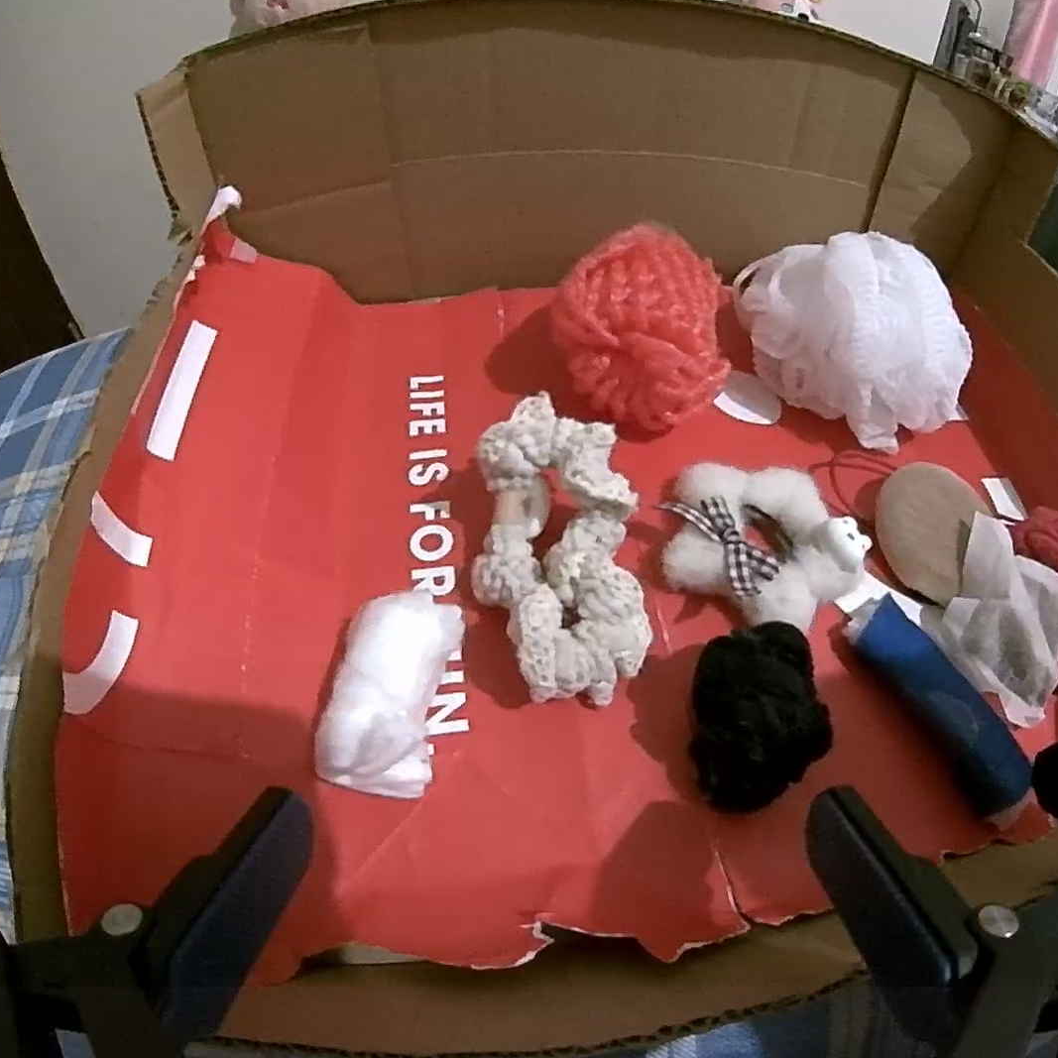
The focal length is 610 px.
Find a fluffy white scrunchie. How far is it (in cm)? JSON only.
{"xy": [581, 623], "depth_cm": 14.9}
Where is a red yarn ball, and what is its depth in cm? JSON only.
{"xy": [636, 304], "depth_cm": 16.7}
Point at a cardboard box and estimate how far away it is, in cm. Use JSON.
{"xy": [443, 144], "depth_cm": 17.1}
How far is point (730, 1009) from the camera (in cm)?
9.2
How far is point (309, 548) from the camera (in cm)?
16.8
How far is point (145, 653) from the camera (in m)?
0.128
